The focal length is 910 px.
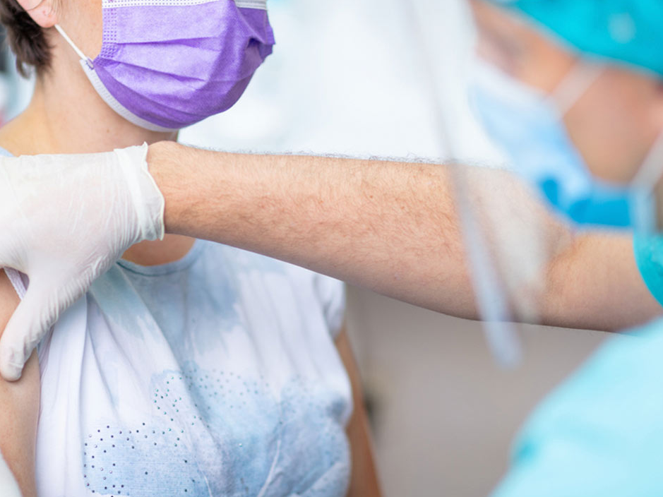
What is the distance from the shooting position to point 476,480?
2.87m

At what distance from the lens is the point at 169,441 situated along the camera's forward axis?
1.16 metres

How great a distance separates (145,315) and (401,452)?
1.82 meters

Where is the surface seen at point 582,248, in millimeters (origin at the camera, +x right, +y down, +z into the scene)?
(341, 0, 1266)

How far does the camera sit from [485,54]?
75 centimetres

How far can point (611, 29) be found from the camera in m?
0.66

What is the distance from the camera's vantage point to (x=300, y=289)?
4.83 feet

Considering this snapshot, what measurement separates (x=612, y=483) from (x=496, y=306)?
25 centimetres

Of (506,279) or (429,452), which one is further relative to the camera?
(429,452)

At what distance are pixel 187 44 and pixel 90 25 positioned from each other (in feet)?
0.45

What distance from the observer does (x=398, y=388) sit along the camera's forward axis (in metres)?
2.92

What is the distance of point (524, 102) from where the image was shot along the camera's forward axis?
72 centimetres

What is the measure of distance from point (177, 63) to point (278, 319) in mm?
424

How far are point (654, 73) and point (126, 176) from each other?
2.12 feet

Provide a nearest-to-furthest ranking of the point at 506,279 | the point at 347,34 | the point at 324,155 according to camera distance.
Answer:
1. the point at 506,279
2. the point at 324,155
3. the point at 347,34

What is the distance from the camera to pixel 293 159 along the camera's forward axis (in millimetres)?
1242

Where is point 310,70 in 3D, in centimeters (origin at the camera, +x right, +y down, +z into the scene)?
(-7, -56, 284)

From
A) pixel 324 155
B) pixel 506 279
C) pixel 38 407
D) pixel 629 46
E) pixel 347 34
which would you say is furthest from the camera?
pixel 347 34

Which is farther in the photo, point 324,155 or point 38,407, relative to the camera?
point 324,155

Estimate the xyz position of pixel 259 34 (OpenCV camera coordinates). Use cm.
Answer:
(-10, -31, 131)

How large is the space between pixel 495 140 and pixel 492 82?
0.18ft

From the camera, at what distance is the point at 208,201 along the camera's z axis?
1138 millimetres
